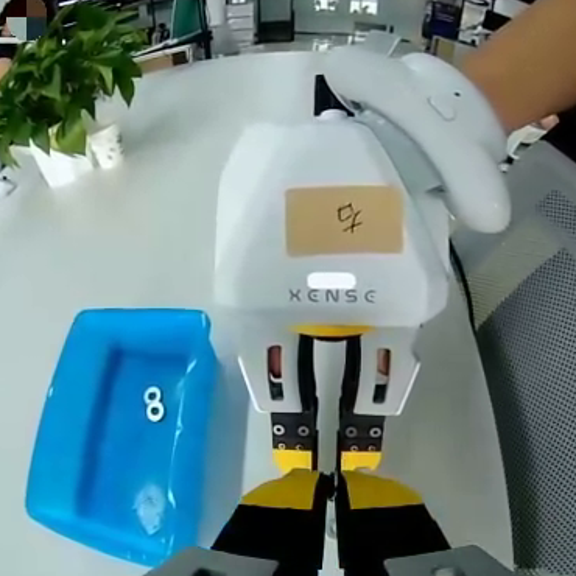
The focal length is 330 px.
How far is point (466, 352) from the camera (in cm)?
26.3
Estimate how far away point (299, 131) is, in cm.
7.2
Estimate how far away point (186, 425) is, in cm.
17.8
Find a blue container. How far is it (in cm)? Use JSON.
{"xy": [115, 477], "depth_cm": 18.5}
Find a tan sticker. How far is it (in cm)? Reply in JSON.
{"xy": [347, 220], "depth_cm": 6.9}
